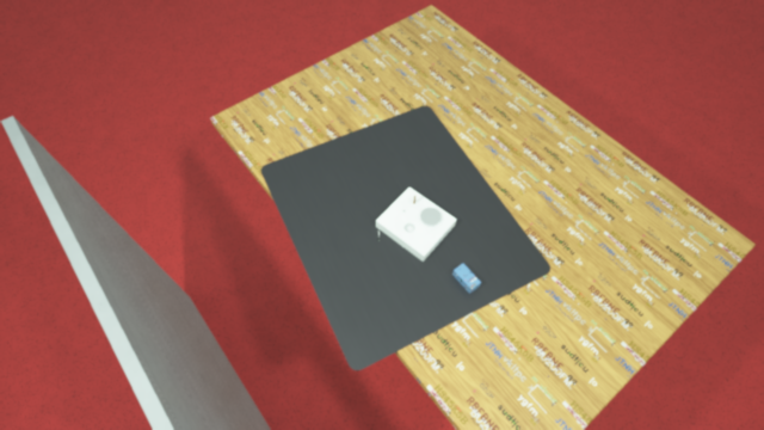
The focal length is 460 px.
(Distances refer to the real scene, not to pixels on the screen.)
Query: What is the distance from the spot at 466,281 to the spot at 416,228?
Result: 144mm.
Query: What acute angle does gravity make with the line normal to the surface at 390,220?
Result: 1 deg.
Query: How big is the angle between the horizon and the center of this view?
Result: 59 deg.
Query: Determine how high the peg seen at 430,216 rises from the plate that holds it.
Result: 8mm.
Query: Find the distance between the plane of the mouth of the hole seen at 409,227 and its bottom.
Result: 14mm.
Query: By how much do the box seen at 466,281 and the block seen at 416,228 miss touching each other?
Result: 61mm.
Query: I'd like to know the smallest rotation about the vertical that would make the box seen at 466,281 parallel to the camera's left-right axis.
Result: 53 deg.
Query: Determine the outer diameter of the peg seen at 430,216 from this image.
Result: 43mm.
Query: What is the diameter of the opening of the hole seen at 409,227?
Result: 23mm.
